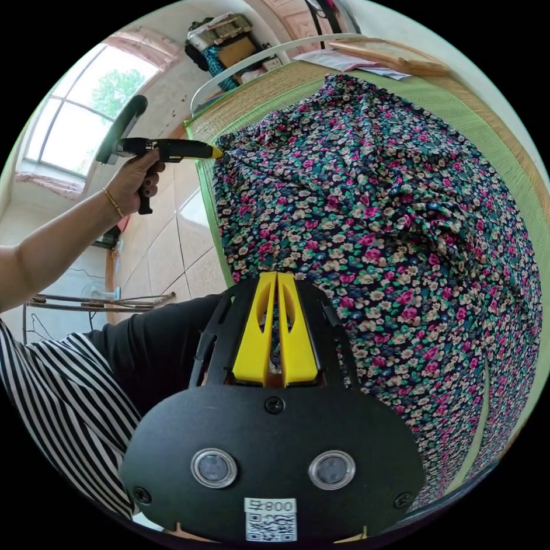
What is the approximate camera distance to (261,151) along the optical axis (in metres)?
0.326

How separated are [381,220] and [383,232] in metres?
0.018

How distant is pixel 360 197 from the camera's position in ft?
0.737

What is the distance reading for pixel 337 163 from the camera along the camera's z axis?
0.793ft

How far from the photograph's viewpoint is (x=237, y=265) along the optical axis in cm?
30.0

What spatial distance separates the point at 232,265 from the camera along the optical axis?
0.993 feet

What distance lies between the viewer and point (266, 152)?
32.0 centimetres

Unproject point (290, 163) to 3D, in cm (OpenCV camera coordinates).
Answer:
(3.2, -22.8, 29.0)

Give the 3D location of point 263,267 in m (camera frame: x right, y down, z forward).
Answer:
(-0.021, -0.013, 0.289)

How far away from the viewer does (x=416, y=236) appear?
0.188 meters

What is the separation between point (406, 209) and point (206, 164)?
48.0 cm

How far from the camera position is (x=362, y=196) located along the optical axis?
222 millimetres

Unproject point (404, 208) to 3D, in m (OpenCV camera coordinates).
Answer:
(0.193, -0.100, 0.187)

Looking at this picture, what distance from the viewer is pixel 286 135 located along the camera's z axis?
29.6cm
